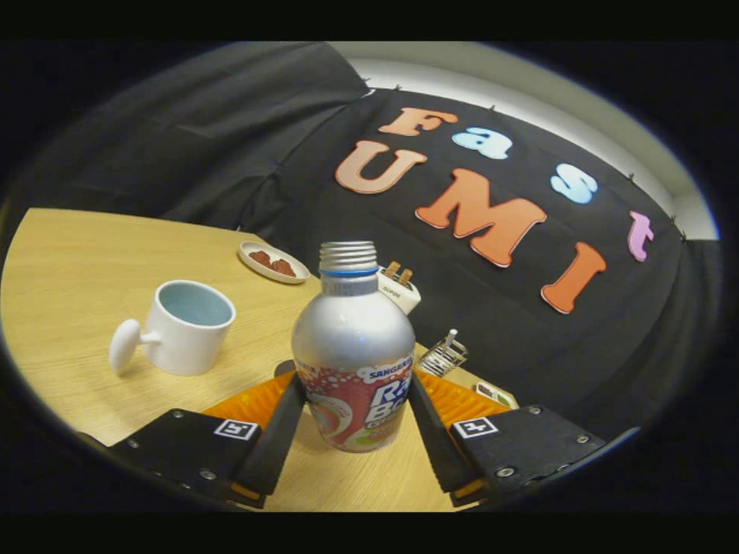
Input: For my depth test, please say which of the small dish at (273, 261) and the bottle at (354, 346) is the farther object.
Output: the small dish
Input: In terms of depth, which comes first from the camera: the small white box at (399, 289) or the spot at pixel (426, 224)?
Output: the small white box at (399, 289)
Input: Work out how far the white cup at (182, 326) is from the camera's viewpoint. In inches, please. A rough figure will do.
Output: ~7 inches
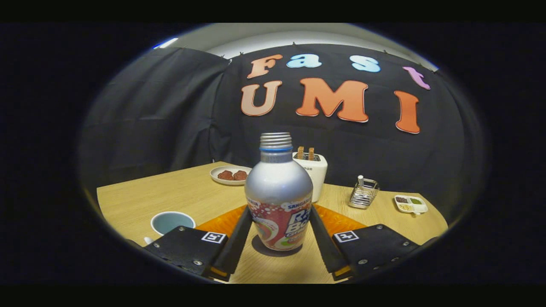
Input: For my depth test, please say which of the table at (179, 194) and the bottle at (279, 194) is the farther object.
Output: the table
Input: In terms of depth, which comes first from the camera: the cup at (172, 221) or the toaster at (314, 170)?
Output: the cup
Input: Work out how far the spot at pixel (175, 78) is from the camera's viewpoint. In inches, please. A rough figure will do.
Output: ~22 inches
